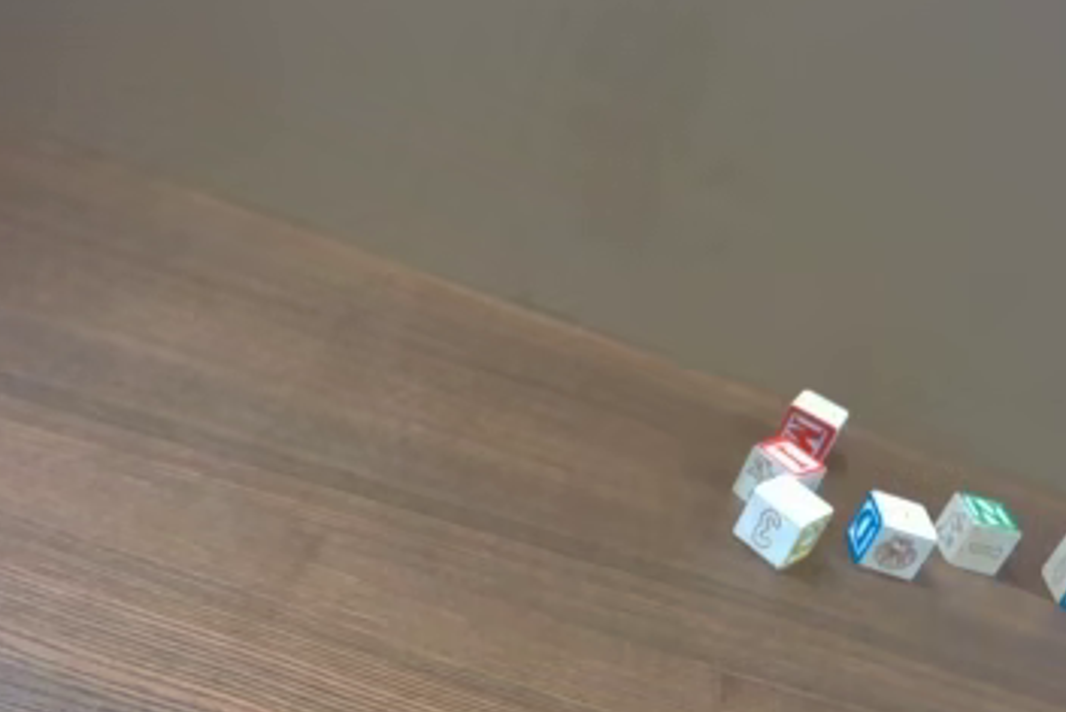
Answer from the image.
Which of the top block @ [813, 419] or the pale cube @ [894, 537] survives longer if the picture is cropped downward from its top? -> The pale cube
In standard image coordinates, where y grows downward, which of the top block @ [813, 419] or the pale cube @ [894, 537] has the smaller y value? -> The top block
